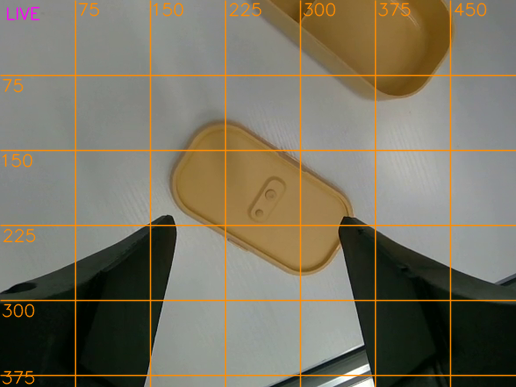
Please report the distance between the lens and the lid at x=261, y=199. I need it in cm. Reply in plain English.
The lid at x=261, y=199 has a depth from the camera of 33.7 centimeters.

